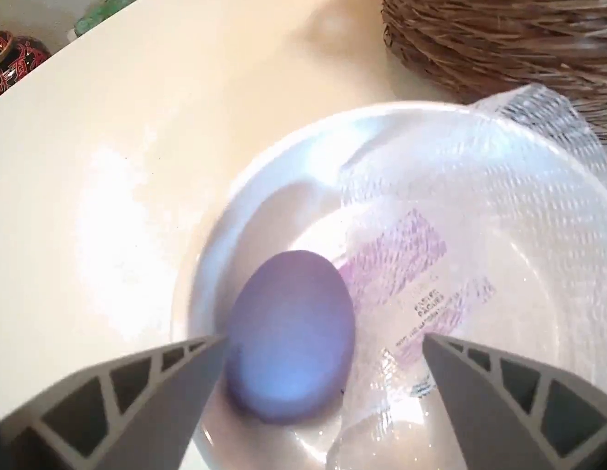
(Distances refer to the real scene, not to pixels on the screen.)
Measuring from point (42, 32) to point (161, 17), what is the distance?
1.151 meters

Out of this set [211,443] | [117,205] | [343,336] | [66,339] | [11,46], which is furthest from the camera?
[11,46]

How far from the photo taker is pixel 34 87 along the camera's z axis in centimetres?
28.9

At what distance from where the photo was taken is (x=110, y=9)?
1096 mm

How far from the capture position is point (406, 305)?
14.6cm

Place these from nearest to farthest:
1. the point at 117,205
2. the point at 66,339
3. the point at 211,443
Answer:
1. the point at 211,443
2. the point at 66,339
3. the point at 117,205

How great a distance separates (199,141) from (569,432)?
210 millimetres

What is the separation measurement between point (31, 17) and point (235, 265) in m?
1.346

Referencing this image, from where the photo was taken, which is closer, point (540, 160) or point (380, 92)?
point (540, 160)

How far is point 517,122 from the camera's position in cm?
13.6

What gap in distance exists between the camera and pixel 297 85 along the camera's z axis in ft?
0.789

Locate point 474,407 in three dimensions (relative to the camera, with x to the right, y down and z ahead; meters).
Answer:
(0.035, 0.035, 0.088)

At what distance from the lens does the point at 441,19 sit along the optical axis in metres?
0.175

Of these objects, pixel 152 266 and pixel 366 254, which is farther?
pixel 152 266

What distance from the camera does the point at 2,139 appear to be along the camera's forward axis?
0.271 metres

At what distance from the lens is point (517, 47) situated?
15.8 cm

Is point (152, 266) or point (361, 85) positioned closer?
point (152, 266)

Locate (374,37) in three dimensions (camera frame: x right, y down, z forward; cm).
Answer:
(4.0, -11.3, 24.7)

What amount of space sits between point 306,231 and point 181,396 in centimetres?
7.9

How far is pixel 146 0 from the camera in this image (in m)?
0.309

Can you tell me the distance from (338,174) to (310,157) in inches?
0.45

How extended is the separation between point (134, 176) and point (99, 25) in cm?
15.1

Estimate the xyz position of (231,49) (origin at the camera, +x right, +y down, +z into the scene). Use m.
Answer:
(-0.044, -0.112, 0.265)
